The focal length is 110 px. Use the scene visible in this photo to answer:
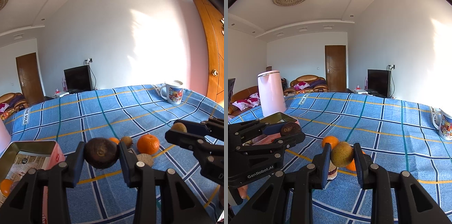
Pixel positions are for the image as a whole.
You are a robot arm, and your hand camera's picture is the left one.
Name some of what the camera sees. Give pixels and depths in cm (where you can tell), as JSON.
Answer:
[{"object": "blue plaid tablecloth", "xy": [87, 117], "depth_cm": 35.2}, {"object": "small brownish fruit", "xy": [126, 141]}, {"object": "rough beige round fruit", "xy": [145, 159], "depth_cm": 15.5}, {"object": "smaller orange", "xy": [114, 140]}, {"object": "small orange", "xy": [5, 186]}, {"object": "dark brown round fruit", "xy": [101, 152], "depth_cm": 9.9}]

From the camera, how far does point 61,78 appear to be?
94.76 inches

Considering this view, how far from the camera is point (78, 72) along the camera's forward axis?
1.644 m

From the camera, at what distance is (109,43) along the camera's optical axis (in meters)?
1.266

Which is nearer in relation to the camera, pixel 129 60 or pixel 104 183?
pixel 104 183

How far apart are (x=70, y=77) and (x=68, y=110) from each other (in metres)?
1.743

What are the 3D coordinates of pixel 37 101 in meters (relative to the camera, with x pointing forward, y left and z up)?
(3.487, 2.986, 0.456)

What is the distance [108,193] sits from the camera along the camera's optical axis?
12.6 centimetres

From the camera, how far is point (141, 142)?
0.635 ft

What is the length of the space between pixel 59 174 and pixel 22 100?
3.425 m

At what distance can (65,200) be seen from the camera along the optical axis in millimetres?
41

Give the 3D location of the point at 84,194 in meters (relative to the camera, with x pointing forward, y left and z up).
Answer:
(0.123, 0.040, -0.128)

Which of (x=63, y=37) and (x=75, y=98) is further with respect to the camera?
(x=63, y=37)

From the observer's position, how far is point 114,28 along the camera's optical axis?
1.100 metres

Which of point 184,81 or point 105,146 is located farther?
point 184,81

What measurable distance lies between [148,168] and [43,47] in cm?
403.7

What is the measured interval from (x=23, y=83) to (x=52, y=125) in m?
4.177

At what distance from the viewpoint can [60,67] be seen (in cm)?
228.8
